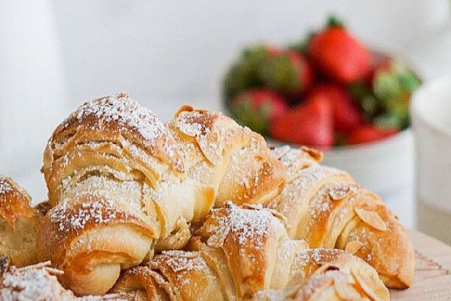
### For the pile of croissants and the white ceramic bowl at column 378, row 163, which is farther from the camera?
white ceramic bowl

